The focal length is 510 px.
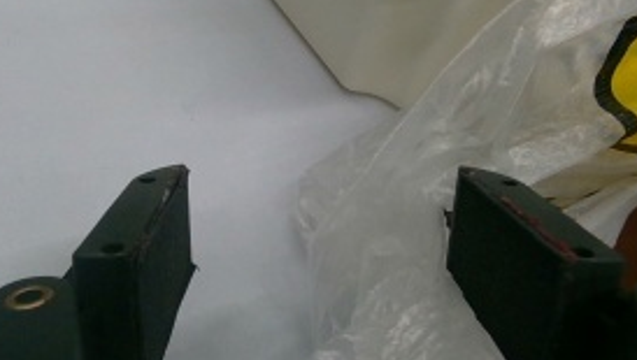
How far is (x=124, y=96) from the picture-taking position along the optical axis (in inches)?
6.15

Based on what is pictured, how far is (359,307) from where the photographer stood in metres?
0.103

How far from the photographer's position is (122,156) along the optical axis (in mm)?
141

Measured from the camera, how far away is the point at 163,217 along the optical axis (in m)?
0.078

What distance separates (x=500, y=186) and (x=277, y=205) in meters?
0.068

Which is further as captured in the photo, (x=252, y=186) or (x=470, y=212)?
(x=252, y=186)

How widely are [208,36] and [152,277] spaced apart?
134mm

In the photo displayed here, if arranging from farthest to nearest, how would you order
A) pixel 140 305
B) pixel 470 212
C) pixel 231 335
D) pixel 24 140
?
pixel 24 140 > pixel 231 335 > pixel 470 212 > pixel 140 305

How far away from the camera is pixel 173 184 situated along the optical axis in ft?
0.288

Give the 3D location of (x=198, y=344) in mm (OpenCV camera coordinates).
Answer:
(-27, 37, 112)

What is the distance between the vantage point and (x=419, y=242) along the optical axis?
106mm

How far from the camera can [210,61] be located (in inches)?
6.96

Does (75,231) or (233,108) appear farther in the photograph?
(233,108)

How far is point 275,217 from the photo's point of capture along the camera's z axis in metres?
0.140

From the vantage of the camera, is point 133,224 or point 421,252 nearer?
point 133,224

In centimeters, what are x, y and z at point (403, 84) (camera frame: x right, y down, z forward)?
(2.8, -3.2, 17.1)

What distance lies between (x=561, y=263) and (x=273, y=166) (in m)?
0.095

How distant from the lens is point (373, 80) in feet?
0.571

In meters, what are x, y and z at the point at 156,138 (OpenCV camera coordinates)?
(-0.049, -0.013, 0.149)

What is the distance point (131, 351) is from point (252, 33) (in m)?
0.149

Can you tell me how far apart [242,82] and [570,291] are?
12.9 centimetres

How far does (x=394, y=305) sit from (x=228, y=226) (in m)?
0.052

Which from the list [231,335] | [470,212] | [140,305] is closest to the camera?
[140,305]
